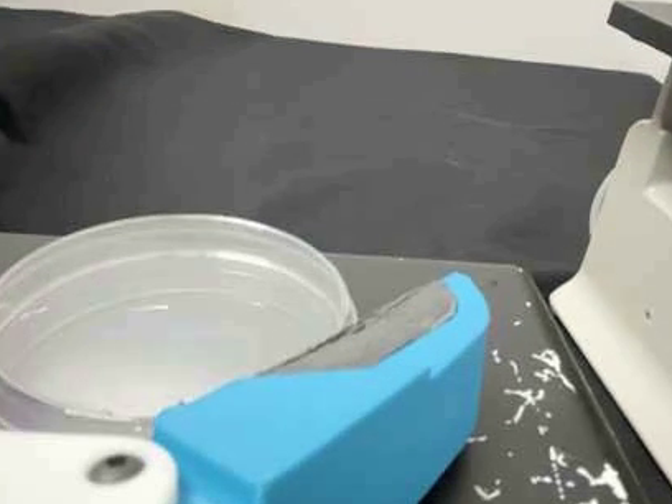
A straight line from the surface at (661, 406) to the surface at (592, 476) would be 22.8cm long.
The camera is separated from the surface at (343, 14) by 108.3cm.
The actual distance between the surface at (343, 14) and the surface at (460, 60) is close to 20.5cm.
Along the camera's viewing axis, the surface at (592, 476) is 13.9cm out.
